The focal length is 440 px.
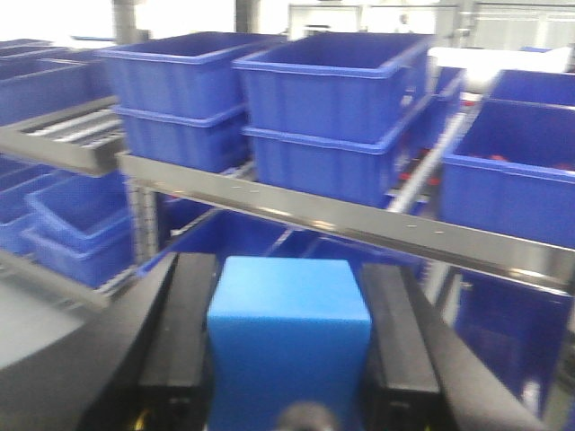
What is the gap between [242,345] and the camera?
90mm

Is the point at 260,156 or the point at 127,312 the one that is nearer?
the point at 127,312

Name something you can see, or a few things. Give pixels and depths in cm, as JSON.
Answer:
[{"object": "blue block", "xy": [287, 337], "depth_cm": 9.0}, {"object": "shelf", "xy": [359, 225], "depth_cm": 106.1}]

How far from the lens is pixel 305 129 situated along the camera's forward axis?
3.356 ft

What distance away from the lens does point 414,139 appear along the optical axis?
1279mm

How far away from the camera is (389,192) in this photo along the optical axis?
3.532 ft

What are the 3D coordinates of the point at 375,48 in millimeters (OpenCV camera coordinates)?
(310, -467, 1410)

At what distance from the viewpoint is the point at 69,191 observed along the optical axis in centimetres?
190.1

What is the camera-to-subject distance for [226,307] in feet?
0.299

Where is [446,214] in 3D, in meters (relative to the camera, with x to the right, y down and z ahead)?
(0.364, 0.040, 0.960)

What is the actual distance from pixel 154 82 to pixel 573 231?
984 mm

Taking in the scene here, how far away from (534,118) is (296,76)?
0.747 metres

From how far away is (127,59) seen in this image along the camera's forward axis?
1.158 m

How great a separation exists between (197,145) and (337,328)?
1090mm

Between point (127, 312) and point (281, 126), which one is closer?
point (127, 312)

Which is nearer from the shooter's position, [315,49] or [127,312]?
[127,312]

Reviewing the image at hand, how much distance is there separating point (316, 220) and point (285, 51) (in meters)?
0.497

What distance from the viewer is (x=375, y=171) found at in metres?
0.984
